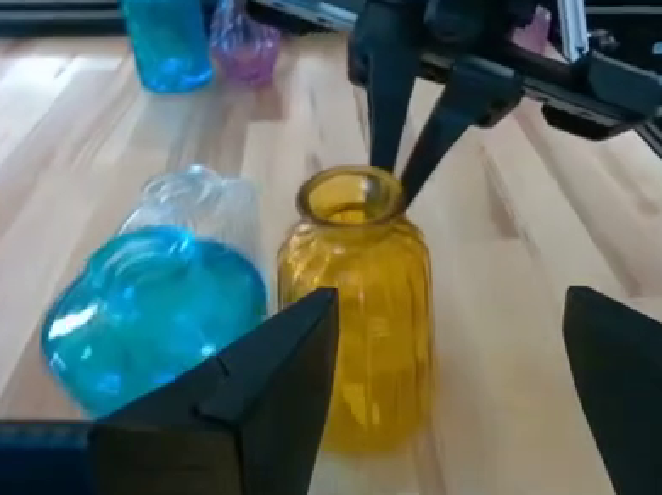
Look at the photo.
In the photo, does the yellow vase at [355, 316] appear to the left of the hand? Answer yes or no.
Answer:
Yes
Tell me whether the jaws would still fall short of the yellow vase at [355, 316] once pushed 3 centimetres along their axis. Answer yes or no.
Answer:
Yes
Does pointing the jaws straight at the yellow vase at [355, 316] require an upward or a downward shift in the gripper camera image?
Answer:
down
